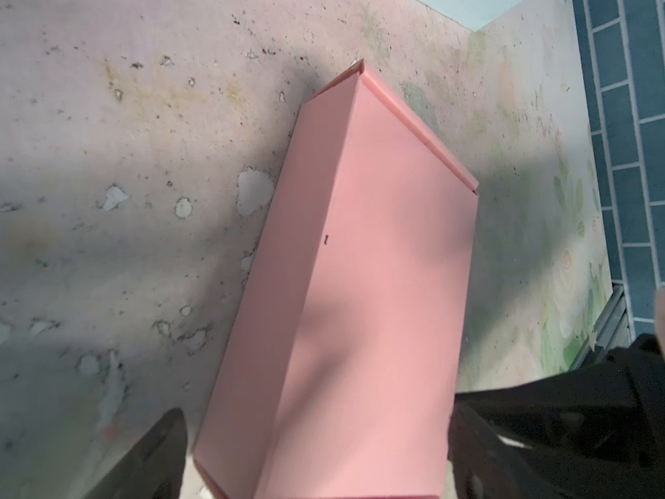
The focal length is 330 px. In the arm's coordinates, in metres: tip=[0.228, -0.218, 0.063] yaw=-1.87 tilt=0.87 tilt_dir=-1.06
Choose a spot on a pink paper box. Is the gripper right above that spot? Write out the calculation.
Pink paper box: pixel (329, 413)
Spot straight below the gripper: (286, 409)
Gap right in the picture ≈ 0.018 m
Gap up in the picture ≈ -0.005 m
Picture right, in the arm's axes = (cos(yaw), sin(yaw)) = (cos(-1.87), sin(-1.87)) = (-0.295, -0.956)
Picture up, in the arm's axes = (-sin(yaw), cos(yaw)) = (0.956, -0.295)
Move = gap right * picture right + gap up * picture up = 0.018 * (-0.295, -0.956) + (-0.005) * (0.956, -0.295) = (-0.010, -0.016) m
New position = tip + move = (0.228, -0.218) + (-0.010, -0.016) = (0.218, -0.234) m
Length of the move = sqrt((-0.010)^2 + (-0.016)^2) = 0.019 m
Lined up (within 0.02 m)? 0.019 < 0.02, so yes
